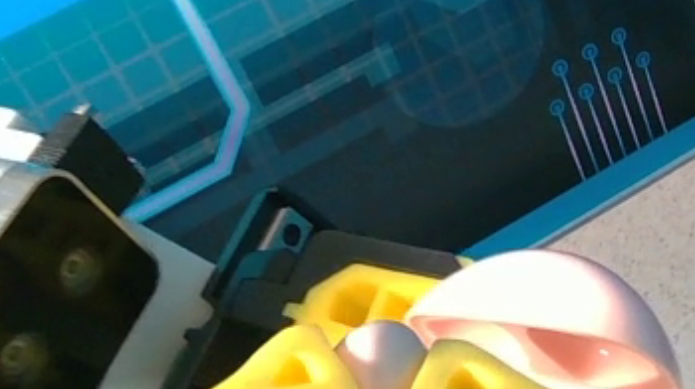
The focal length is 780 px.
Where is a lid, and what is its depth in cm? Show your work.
Position in the image: (556, 316)
Edge pixels: (446, 279), (677, 364)
Apparent span = √((677 - 446)² + (364 - 279)²) = 246 px
Physical span ≈ 4.4 cm
Distance from the camera = focal length × physical span / apparent span = 780 × 4.4 / 246 = 14.0 cm
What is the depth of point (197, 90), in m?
0.71
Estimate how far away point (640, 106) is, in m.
0.85
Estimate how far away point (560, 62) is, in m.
0.81
